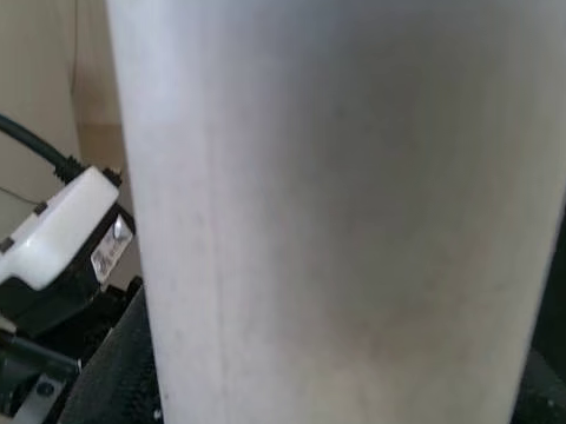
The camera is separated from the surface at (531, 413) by 2.6 inches.
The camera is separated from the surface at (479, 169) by 1.8 inches.
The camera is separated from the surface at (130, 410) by 2.3 inches.
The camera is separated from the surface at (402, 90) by 1.7 inches.
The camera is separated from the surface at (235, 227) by 1.9 inches.
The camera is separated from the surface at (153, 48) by 1.8 inches.
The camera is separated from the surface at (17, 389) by 6.6 inches.
